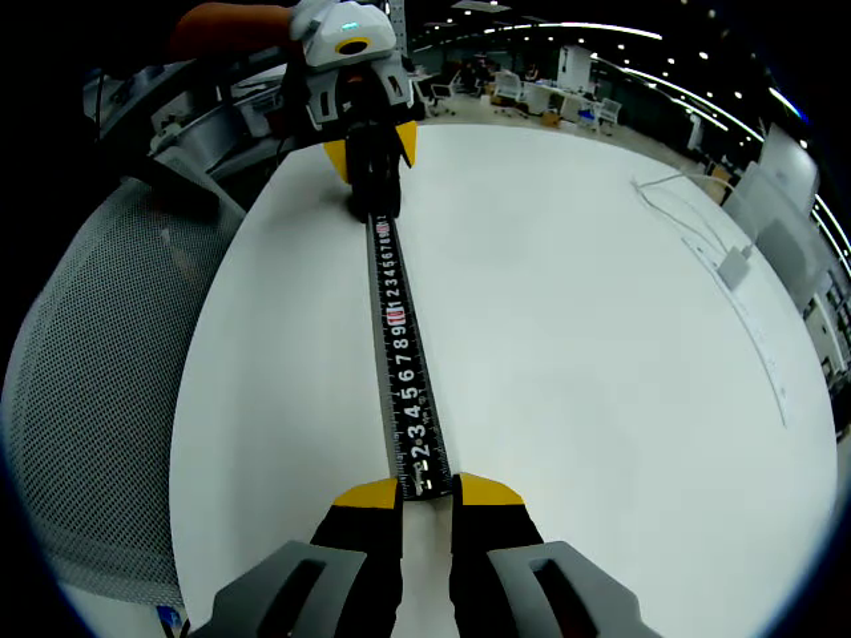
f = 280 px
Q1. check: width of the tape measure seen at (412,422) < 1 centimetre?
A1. no

